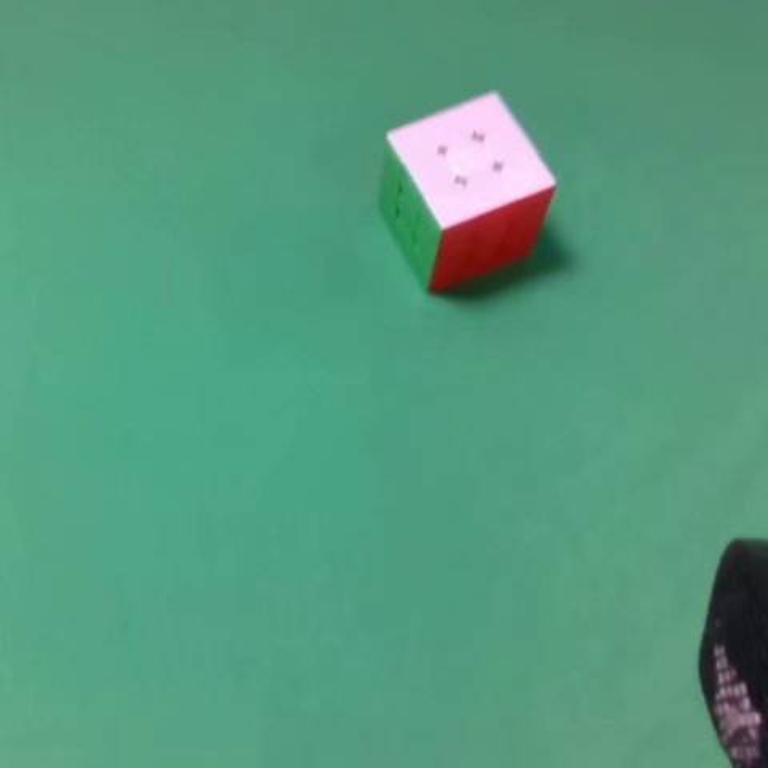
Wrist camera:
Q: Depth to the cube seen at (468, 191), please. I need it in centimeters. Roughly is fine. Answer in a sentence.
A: The camera is 41 cm from the cube seen at (468, 191).
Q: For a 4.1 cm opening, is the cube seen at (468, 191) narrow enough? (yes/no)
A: No
